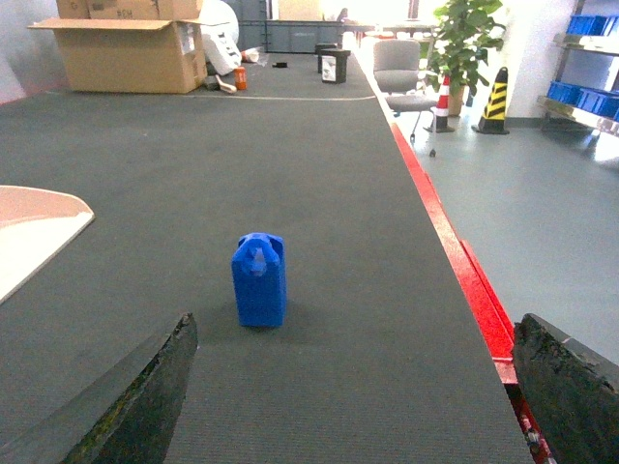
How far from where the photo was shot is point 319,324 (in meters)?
0.407

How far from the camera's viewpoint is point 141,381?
73mm

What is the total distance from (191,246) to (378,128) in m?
0.725

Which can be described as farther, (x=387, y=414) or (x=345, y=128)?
(x=345, y=128)

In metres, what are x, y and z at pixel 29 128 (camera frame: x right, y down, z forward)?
(-0.793, -0.311, 1.065)

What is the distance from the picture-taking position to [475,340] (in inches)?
15.26

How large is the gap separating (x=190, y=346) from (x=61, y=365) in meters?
0.347

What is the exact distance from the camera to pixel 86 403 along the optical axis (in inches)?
2.65

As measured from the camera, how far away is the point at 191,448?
292mm

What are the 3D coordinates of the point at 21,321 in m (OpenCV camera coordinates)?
(-0.314, 0.087, 0.410)

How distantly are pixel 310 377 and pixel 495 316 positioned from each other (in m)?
0.224

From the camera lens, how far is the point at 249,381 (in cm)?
34.4

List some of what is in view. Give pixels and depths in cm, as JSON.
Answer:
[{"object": "beige plastic dustpan-shaped tray", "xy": [34, 233], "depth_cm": 55.9}]

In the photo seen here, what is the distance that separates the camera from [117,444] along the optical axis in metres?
0.067

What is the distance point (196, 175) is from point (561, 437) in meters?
0.778

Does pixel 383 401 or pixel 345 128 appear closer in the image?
pixel 383 401

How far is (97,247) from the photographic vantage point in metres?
0.537

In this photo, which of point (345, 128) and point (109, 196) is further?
point (345, 128)
